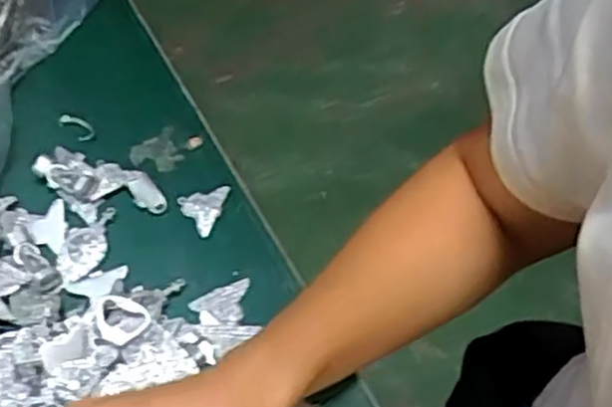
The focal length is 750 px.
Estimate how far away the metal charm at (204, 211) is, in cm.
45.0
